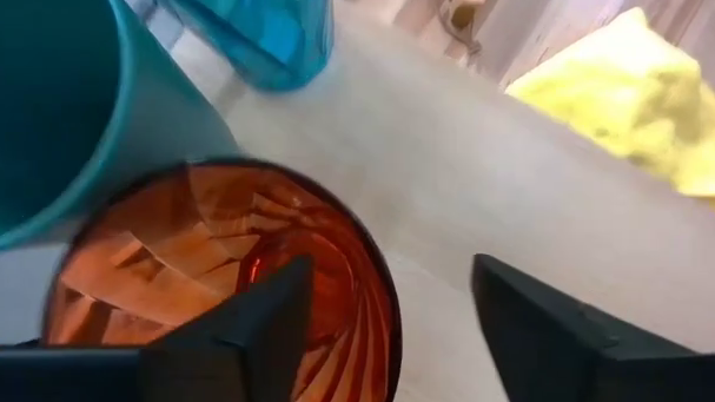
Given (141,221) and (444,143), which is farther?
(444,143)

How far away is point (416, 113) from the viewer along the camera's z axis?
21.2cm

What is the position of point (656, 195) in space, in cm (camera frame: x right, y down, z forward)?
(16.1, -0.3, 19.9)

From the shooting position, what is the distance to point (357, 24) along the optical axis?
220 mm

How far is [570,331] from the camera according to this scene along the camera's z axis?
0.06 meters

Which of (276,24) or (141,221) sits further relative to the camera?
(276,24)

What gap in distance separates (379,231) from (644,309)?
14.5 centimetres

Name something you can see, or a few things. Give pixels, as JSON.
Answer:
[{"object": "amber tumbler", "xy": [222, 284]}]

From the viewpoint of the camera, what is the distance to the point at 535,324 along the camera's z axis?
0.07 metres

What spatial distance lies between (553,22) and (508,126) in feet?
0.74

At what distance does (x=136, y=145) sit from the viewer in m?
0.10

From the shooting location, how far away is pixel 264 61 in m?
0.18

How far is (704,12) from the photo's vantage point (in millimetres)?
354

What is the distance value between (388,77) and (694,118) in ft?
0.96

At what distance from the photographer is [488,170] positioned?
0.21 meters

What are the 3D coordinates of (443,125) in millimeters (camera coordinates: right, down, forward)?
(48, -42, 210)

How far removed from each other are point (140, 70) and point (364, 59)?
142mm
